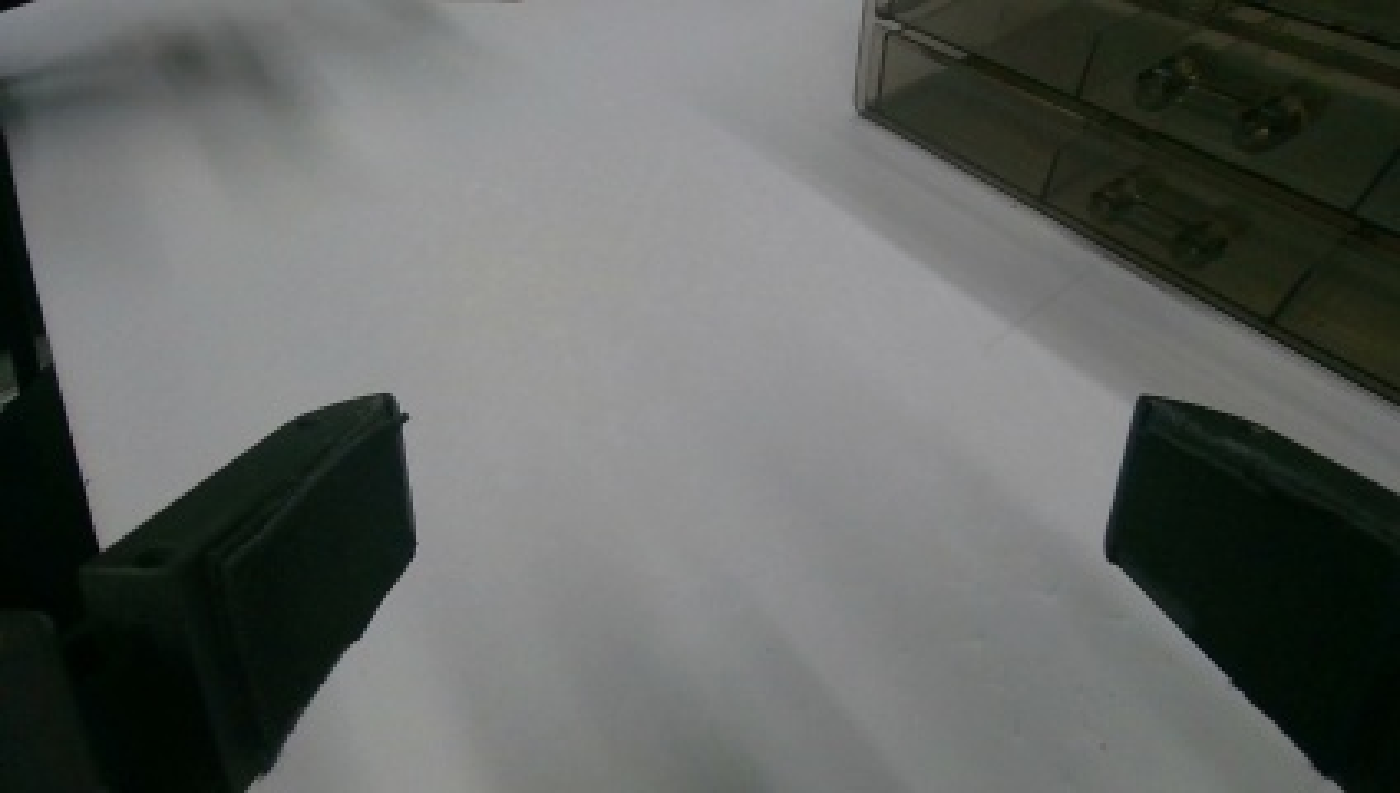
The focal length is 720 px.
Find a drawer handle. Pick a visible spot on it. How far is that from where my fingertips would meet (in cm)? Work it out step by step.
Where the fingertips would meet: at (755, 438), depth ≈ 11.2 cm
Drawer handle: at (1193, 239), depth ≈ 18.7 cm
Ahead = object depth - fingertip depth = 18.7 - 11.2 = 7.5 cm
Right of the fingertips ≈ 12.1 cm
Down from the fingertips ≈ -4.8 cm
Distance = √(ahead² + right² + down²) = √(7.5² + 12.1² + (-4.8)²) = 15.0 cm
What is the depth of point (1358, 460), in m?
0.166
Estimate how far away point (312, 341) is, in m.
0.213
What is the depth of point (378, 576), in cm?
8.0
